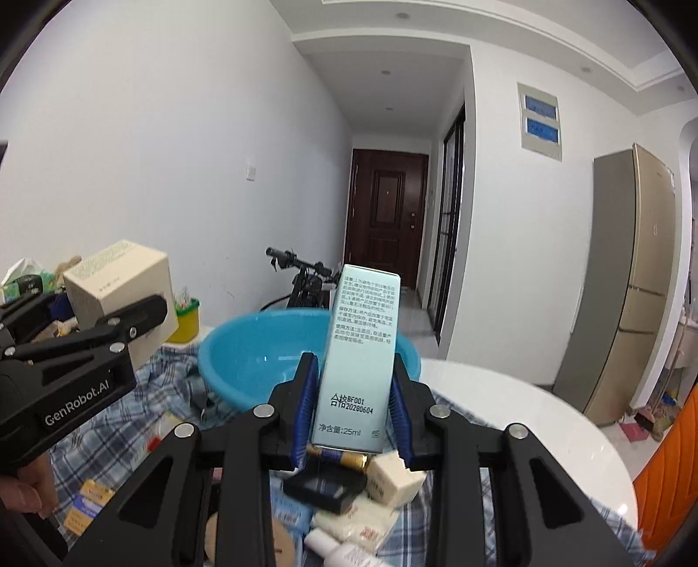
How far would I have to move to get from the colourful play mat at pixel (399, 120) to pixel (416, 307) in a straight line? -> not in this picture
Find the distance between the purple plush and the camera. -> can't see any purple plush
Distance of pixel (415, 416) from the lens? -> 78 mm
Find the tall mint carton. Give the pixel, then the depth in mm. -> (358, 362), 101 mm
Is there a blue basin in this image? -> yes
